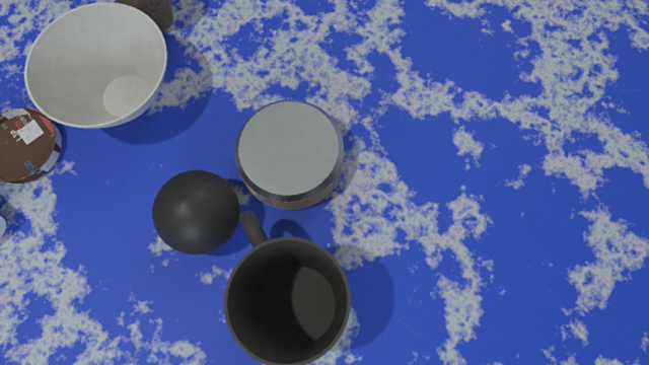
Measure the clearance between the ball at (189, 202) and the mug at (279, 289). 0.8cm
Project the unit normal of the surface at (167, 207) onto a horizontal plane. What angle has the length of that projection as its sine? 24°
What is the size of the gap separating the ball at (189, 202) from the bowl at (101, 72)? 5.5cm
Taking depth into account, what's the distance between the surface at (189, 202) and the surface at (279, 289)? 9.8cm
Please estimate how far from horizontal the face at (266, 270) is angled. 82°
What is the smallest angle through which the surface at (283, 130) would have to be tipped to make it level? 0°
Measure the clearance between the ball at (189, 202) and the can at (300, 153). 1.0cm
